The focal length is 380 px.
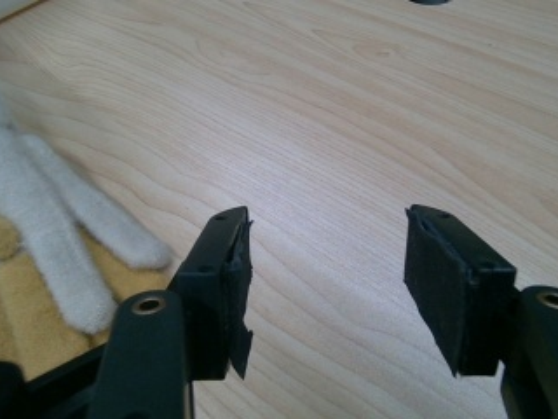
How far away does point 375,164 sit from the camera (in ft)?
0.728

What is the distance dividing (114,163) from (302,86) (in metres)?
0.134

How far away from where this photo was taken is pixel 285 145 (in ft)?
0.773

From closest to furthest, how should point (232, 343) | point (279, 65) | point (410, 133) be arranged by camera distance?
1. point (232, 343)
2. point (410, 133)
3. point (279, 65)

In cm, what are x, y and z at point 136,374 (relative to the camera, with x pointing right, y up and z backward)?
(-2.0, -2.3, -5.3)

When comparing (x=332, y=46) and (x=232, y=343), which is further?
(x=332, y=46)

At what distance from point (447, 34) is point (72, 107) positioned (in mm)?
282

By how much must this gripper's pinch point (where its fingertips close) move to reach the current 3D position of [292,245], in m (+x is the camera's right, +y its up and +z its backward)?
(-0.007, -0.012, -0.086)

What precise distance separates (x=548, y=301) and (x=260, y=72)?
0.819ft

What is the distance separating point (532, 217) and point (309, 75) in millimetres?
169

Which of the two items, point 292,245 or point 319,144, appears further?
point 319,144

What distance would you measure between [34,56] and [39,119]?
0.270 ft

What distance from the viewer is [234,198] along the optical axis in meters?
0.217

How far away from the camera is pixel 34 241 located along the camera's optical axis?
177 mm

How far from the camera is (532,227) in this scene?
0.189 m

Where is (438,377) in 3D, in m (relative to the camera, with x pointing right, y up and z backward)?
(0.068, -0.071, -0.156)

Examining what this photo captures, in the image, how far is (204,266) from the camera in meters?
0.074

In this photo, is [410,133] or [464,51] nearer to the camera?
[410,133]

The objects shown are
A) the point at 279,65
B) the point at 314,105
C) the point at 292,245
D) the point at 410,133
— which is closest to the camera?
the point at 292,245

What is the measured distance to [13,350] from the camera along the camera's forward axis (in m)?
0.159

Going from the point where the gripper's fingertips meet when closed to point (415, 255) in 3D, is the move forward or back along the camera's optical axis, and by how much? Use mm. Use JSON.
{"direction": "back", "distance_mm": 21}

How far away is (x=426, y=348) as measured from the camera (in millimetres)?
163

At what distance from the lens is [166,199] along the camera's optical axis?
22.1 centimetres

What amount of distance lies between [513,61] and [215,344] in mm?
288

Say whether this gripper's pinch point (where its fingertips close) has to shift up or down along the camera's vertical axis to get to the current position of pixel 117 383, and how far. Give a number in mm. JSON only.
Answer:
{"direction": "down", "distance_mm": 17}

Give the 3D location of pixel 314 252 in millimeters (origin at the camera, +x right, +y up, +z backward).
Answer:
(19, -22, -194)

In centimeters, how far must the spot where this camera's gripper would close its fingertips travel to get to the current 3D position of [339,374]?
8.2
